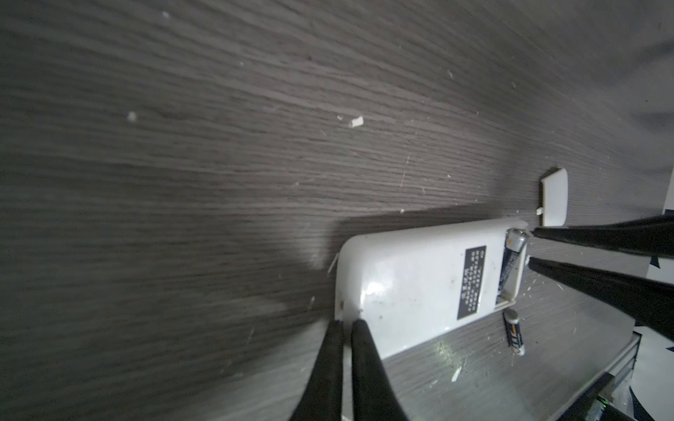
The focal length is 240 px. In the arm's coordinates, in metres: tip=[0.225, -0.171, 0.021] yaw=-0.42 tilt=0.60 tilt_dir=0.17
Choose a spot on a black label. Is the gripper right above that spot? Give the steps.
Black label: at (474, 264)
Spot straight below the gripper: (326, 319)
Gap right in the picture ≈ 0.072 m
Gap up in the picture ≈ 0.017 m
Picture right, in the arm's axes = (cos(yaw), sin(yaw)) = (cos(-0.42), sin(-0.42)) = (0.913, -0.408)
Picture up, in the arm's axes = (-sin(yaw), cos(yaw)) = (0.408, 0.913)
Move = gap right × picture right + gap up × picture up = 0.072 × (0.913, -0.408) + 0.017 × (0.408, 0.913) = (0.073, -0.014) m
New position = tip + move = (0.225, -0.171) + (0.073, -0.014) = (0.298, -0.185) m
Length of the move = √(0.073² + (-0.014)²) = 0.074 m
Lined up (within 0.02 m)? 0.074 ≥ 0.02, so no
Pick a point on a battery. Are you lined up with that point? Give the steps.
Battery: at (511, 318)
Spot straight below the gripper: (326, 319)
Gap right in the picture ≈ 0.155 m
Gap up in the picture ≈ -0.048 m
Picture right, in the arm's axes = (cos(yaw), sin(yaw)) = (cos(-0.42), sin(-0.42)) = (0.913, -0.408)
Picture up, in the arm's axes = (-sin(yaw), cos(yaw)) = (0.408, 0.913)
Move = gap right × picture right + gap up × picture up = 0.155 × (0.913, -0.408) + (-0.048) × (0.408, 0.913) = (0.122, -0.107) m
New position = tip + move = (0.225, -0.171) + (0.122, -0.107) = (0.347, -0.278) m
Length of the move = √(0.122² + (-0.107)²) = 0.162 m
Lined up (within 0.02 m)? 0.162 ≥ 0.02, so no
